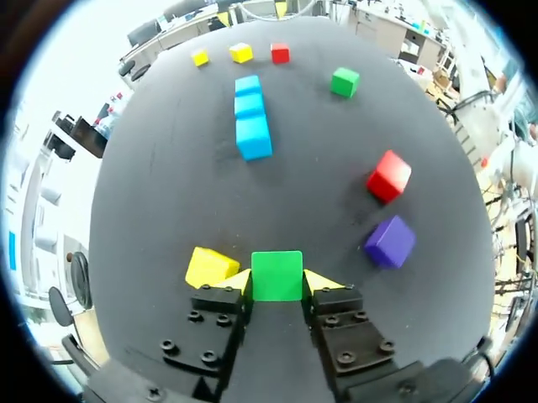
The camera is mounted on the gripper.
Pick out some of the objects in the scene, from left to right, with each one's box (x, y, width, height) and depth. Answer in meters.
yellow cube: [185, 247, 55, 42]; 0.119 m
blue cube: [235, 75, 26, 22]; 0.176 m
blue cube: [235, 93, 30, 26]; 0.164 m
blue cube: [236, 114, 36, 47]; 0.149 m
purple cube: [365, 216, 50, 52]; 0.112 m
red cube: [367, 150, 45, 53]; 0.127 m

